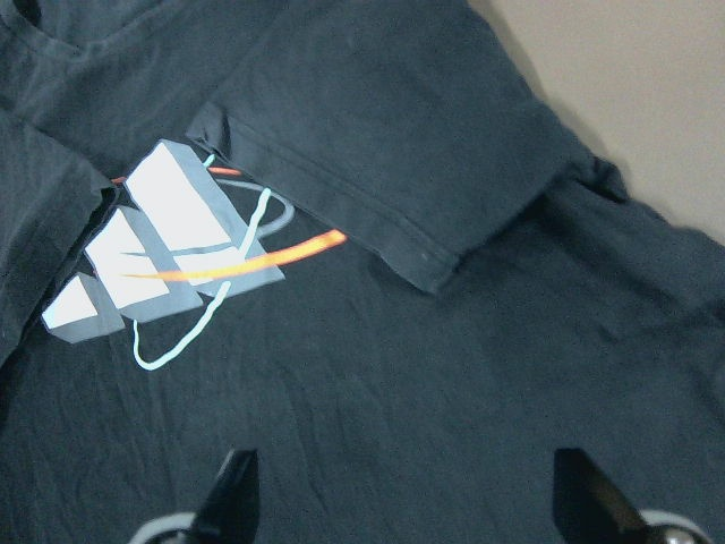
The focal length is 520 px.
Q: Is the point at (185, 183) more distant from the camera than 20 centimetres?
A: yep
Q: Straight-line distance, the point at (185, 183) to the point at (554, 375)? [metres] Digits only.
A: 0.243
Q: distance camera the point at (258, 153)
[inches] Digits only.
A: 11.9
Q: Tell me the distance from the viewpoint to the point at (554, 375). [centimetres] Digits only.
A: 24.7
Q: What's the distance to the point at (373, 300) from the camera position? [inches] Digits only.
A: 10.9
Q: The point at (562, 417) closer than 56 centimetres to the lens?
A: yep
